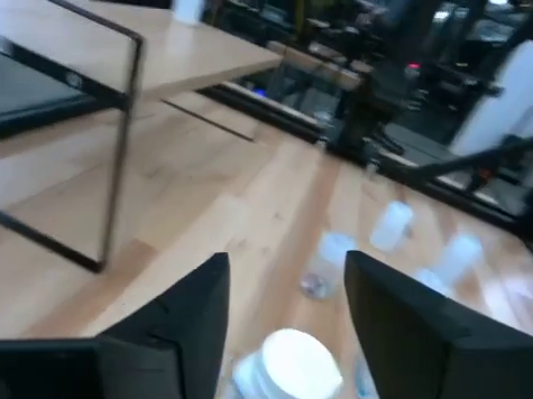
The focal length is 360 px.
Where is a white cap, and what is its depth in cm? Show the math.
Pixel: (299, 373)
Edges: (257, 365), (337, 365)
Size in the image = 337 - 257 = 80 px
Actual size ≈ 4.1 cm
Distance from the camera = focal length * actual size / size in the image = 360 * 4.1 / 80 = 18.4 cm
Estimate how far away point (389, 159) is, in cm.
73.6
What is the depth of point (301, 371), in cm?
17.3
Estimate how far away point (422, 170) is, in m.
0.717
